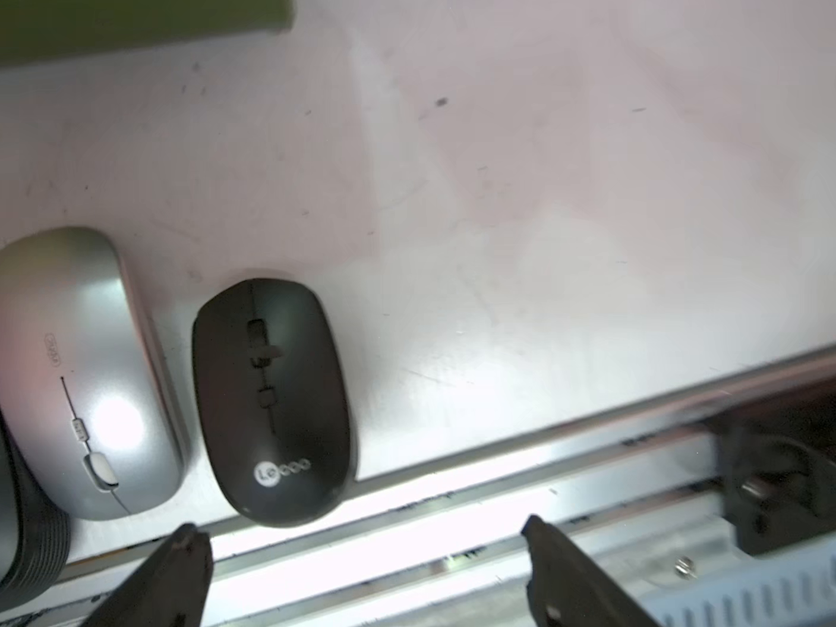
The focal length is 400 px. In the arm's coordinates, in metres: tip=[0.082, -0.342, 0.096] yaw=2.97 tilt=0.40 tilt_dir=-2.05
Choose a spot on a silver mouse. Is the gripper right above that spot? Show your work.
Silver mouse: at (82, 372)
Going straight down, the gripper lands at: (343, 449)
Gap right in the image: about -0.095 m
Gap up in the image: about 0.028 m
Image right, in the arm's axes = (cos(yaw), sin(yaw)) = (cos(2.97), sin(2.97)) = (-0.985, 0.171)
Image up, in the arm's axes = (-sin(yaw), cos(yaw)) = (-0.171, -0.985)
Move = gap right * image right + gap up * image up = -0.095 * (-0.985, 0.171) + 0.028 * (-0.171, -0.985) = (0.089, -0.044) m
New position = tip + move = (0.082, -0.342) + (0.089, -0.044) = (0.171, -0.386) m
Length of the move = sqrt(0.089^2 + (-0.044)^2) = 0.099 m
Lined up (within 0.02 m)? 0.099 >= 0.02, so no
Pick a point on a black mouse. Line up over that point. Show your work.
Black mouse: at (273, 403)
Going straight down, the gripper lands at: (343, 449)
Gap right in the image: about -0.026 m
Gap up in the image: about 0.018 m
Image right, in the arm's axes = (cos(yaw), sin(yaw)) = (cos(2.97), sin(2.97)) = (-0.985, 0.171)
Image up, in the arm's axes = (-sin(yaw), cos(yaw)) = (-0.171, -0.985)
Move = gap right * image right + gap up * image up = -0.026 * (-0.985, 0.171) + 0.018 * (-0.171, -0.985) = (0.023, -0.022) m
New position = tip + move = (0.082, -0.342) + (0.023, -0.022) = (0.105, -0.364) m
Length of the move = sqrt(0.023^2 + (-0.022)^2) = 0.032 m
Lined up to begin with (within 0.02 m)? 0.032 >= 0.02, so no
